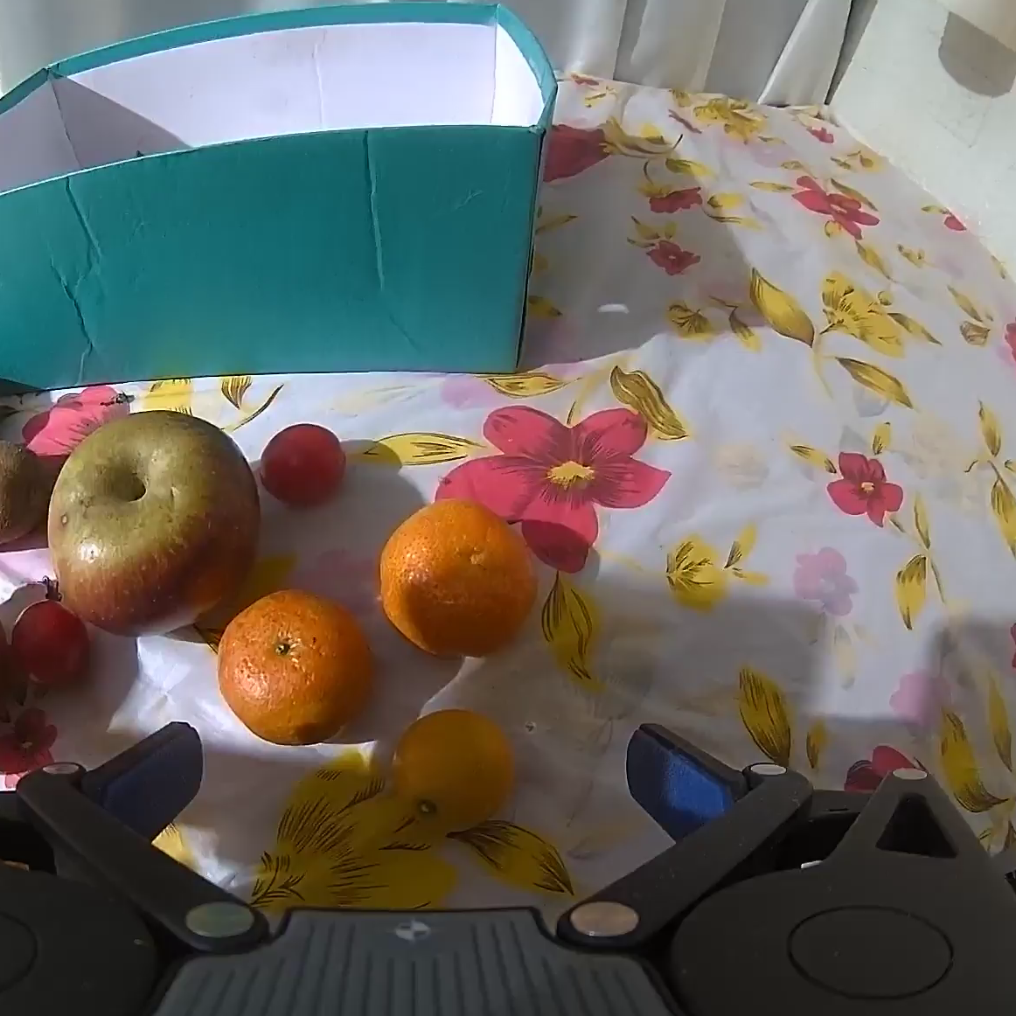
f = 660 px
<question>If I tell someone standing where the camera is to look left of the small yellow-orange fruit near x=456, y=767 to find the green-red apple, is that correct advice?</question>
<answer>Yes.</answer>
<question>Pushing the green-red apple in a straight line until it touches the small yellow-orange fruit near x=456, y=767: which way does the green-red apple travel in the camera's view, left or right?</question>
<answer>Right.</answer>
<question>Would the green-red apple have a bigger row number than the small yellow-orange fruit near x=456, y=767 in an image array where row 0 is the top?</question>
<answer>No.</answer>
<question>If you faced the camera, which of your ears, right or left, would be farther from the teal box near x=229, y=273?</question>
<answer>Left.</answer>
